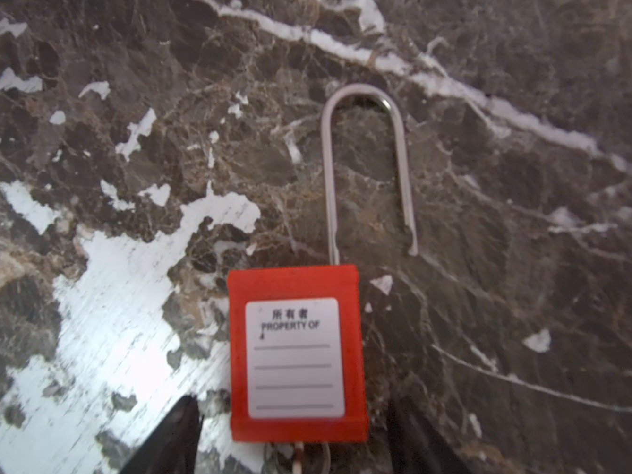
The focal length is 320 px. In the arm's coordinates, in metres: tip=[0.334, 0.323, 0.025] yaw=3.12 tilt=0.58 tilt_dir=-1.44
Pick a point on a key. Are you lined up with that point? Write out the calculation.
Key: pixel (301, 467)
Going straight down, the gripper lands at: (287, 413)
Gap right in the picture ≈ 0.003 m
Gap up in the picture ≈ -0.022 m
Picture right, in the arm's axes = (cos(yaw), sin(yaw)) = (cos(3.12), sin(3.12)) = (-1.000, 0.022)
Picture up, in the arm's axes = (-sin(yaw), cos(yaw)) = (-0.022, -1.000)
Move = gap right × picture right + gap up × picture up = 0.003 × (-1.000, 0.022) + (-0.022) × (-0.022, -1.000) = (-0.003, 0.022) m
Target = tip + move = (0.334, 0.323) + (-0.003, 0.022) = (0.331, 0.345) m
Distance to move = √((-0.003)² + 0.022²) = 0.022 m
Lined up (within 0.02 m)? 0.022 ≥ 0.02, so no
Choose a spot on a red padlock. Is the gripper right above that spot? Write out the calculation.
Red padlock: pixel (296, 355)
Going straight down, the gripper lands at: (287, 413)
Gap right in the picture ≈ 0.004 m
Gap up in the picture ≈ 0.017 m
Picture right, in the arm's axes = (cos(yaw), sin(yaw)) = (cos(3.12), sin(3.12)) = (-1.000, 0.022)
Picture up, in the arm's axes = (-sin(yaw), cos(yaw)) = (-0.022, -1.000)
Move = gap right × picture right + gap up × picture up = 0.004 × (-1.000, 0.022) + 0.017 × (-0.022, -1.000) = (-0.004, -0.017) m
Target = tip + move = (0.334, 0.323) + (-0.004, -0.017) = (0.330, 0.306) m
Distance to move = √((-0.004)² + (-0.017)²) = 0.017 m
Lined up (within 0.02 m)? 0.017 < 0.02, so yes
